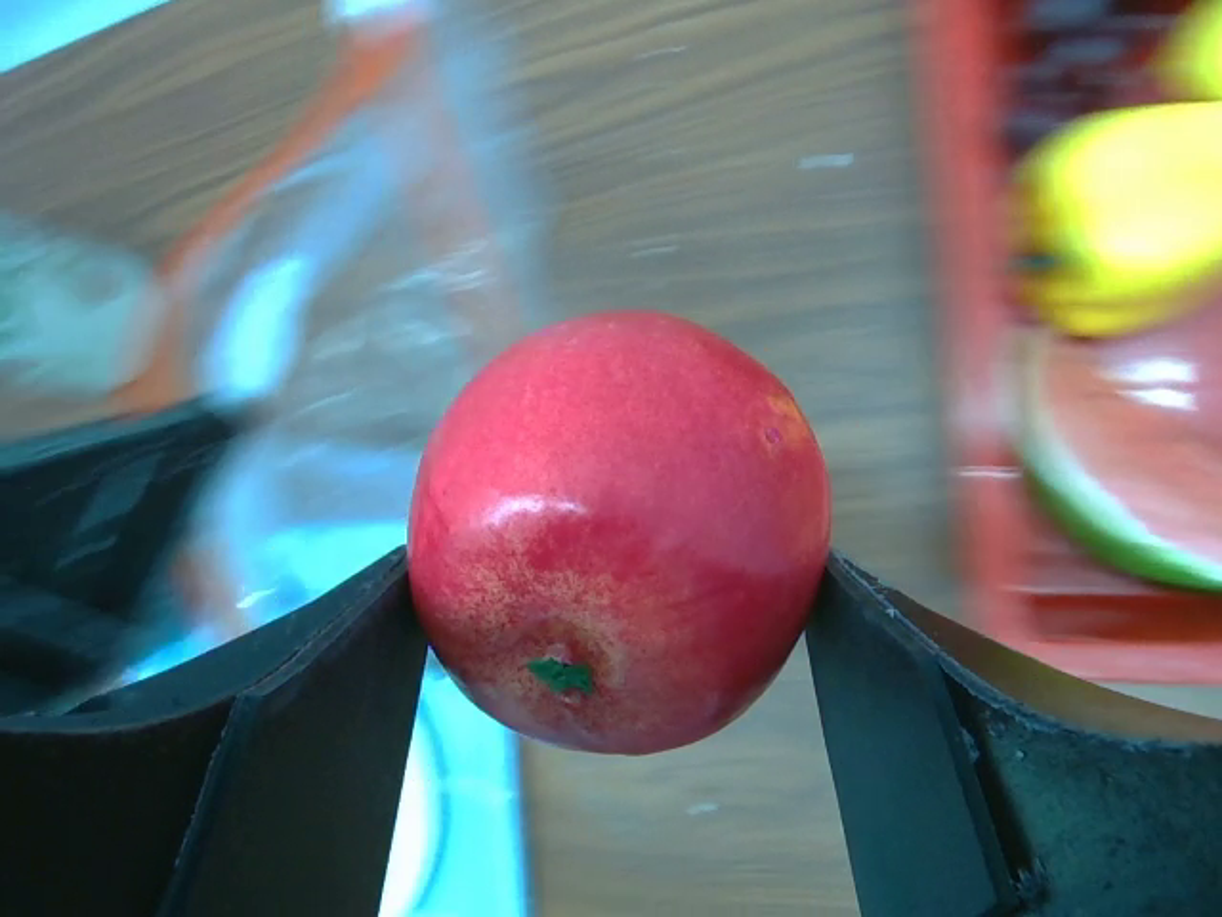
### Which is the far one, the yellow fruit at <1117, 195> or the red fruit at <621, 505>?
yellow fruit

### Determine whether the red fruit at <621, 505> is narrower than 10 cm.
Yes.

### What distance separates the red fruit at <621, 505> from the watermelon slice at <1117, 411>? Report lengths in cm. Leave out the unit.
27.6

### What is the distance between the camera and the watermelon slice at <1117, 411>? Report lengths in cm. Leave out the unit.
29.7

